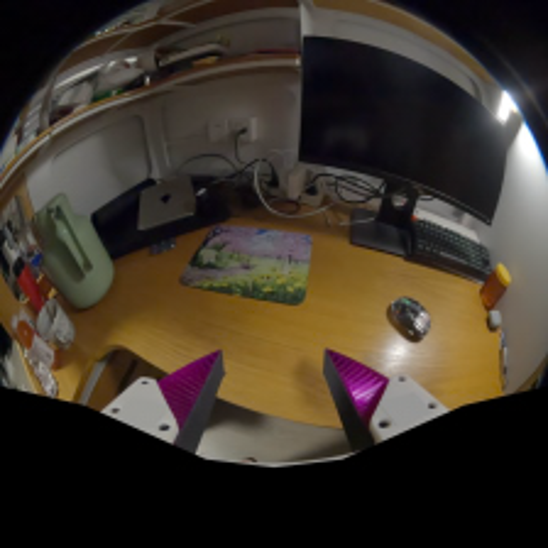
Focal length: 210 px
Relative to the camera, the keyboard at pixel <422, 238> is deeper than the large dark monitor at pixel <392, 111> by 17.2 centimetres.
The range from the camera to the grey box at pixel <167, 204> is 56.3 centimetres.
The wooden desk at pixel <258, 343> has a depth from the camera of 34.2 centimetres.
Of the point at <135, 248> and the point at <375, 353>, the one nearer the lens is the point at <375, 353>.
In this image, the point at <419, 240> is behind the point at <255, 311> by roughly 6.3 centimetres.
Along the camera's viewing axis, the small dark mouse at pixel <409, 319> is 33.7 centimetres out.
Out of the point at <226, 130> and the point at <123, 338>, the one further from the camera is the point at <226, 130>.
